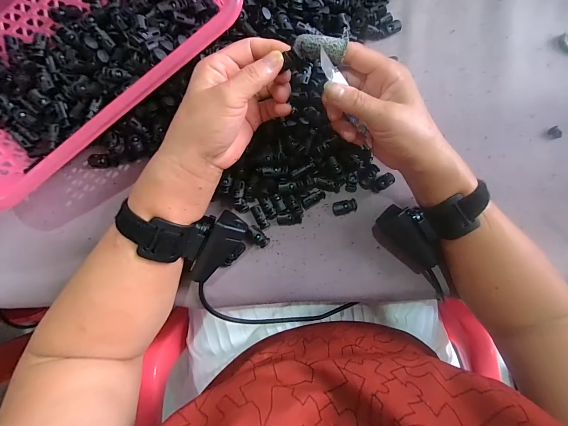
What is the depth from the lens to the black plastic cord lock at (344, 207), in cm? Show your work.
Edges: (332, 210), (357, 204)
True size across the line of sight ≈ 2.9 cm
Size in the image = √((357 − 332)² + (210 − 204)²) = 26 px
Focal length ≈ 300 px
Depth = focal length × true size / size in the image = 300 × 2.9 / 26 = 33.5 cm
